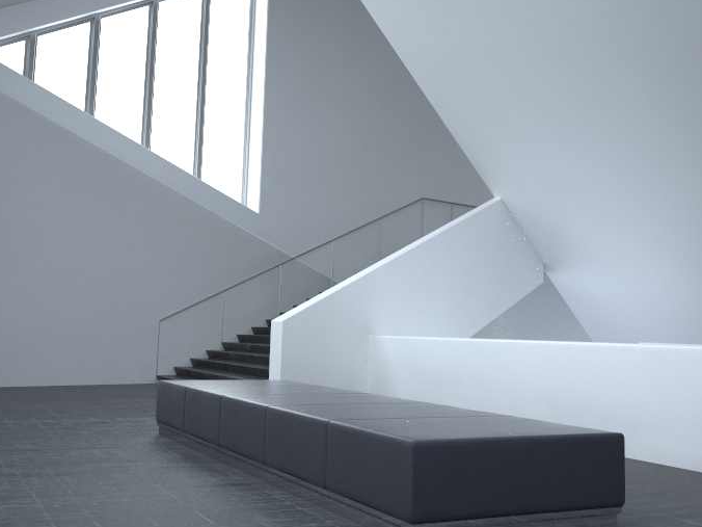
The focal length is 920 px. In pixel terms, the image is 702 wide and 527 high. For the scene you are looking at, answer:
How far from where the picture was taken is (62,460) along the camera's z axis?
8023mm

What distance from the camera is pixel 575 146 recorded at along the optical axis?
43.0ft

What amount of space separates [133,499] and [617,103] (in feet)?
25.4

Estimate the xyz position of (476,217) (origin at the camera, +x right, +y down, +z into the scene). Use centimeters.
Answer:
(227, -83, 1662)

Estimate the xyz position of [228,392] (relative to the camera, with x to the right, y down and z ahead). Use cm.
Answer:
(-110, 116, 850)

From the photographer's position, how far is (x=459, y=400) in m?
11.7

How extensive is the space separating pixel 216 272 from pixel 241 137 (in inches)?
132

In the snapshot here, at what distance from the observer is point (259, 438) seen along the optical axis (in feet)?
23.6

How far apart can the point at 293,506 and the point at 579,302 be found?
1370cm

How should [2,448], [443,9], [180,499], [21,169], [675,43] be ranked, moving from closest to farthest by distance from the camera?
[180,499]
[2,448]
[675,43]
[443,9]
[21,169]

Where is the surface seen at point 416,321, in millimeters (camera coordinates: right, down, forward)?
(1088, 952, 15189)

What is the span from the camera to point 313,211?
21775 millimetres

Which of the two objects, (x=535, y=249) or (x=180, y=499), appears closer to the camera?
(x=180, y=499)

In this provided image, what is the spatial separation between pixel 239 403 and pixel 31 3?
12635 millimetres

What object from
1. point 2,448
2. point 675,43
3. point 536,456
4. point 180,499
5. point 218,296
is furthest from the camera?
point 218,296

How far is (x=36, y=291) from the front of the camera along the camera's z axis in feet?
57.3

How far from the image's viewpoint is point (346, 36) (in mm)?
22655

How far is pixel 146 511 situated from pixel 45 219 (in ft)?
41.7

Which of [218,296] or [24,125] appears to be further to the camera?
[218,296]

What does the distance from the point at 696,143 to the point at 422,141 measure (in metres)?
13.9

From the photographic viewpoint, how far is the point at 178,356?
761 inches

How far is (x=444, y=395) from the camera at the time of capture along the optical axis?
12067 millimetres

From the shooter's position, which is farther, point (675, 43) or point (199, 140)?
point (199, 140)
